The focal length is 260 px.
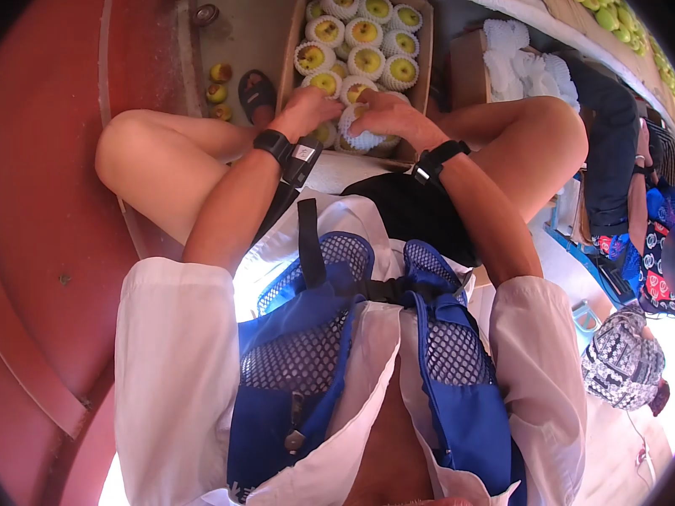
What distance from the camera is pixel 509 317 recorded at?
22.2 cm

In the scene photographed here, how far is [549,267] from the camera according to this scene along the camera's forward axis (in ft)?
2.775

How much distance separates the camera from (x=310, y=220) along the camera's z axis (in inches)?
15.44

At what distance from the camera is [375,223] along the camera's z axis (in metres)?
0.381

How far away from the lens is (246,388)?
0.620 ft

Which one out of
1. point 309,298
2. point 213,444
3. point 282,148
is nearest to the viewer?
point 213,444

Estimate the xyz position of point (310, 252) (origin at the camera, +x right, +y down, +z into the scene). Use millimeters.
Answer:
(-36, -1, 346)

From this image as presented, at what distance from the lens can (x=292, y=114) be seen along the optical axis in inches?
13.26

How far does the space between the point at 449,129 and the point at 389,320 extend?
1.411ft

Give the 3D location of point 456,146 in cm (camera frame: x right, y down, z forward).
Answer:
(15.8, -14.1, 29.6)

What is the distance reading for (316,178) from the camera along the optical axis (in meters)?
0.708

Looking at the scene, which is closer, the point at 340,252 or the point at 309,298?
the point at 309,298

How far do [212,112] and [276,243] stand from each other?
49.5 cm

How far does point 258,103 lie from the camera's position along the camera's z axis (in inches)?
22.67

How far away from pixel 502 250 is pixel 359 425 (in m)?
0.265

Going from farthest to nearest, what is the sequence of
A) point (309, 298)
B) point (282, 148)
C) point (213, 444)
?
point (282, 148), point (309, 298), point (213, 444)

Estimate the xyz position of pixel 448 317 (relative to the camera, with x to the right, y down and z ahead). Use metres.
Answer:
(0.109, 0.063, 0.232)

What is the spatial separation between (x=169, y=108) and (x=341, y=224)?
0.517 m

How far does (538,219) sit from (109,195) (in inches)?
49.08

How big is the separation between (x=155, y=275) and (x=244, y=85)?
0.591 meters

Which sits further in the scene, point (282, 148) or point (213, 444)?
point (282, 148)

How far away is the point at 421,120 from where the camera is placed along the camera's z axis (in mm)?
292
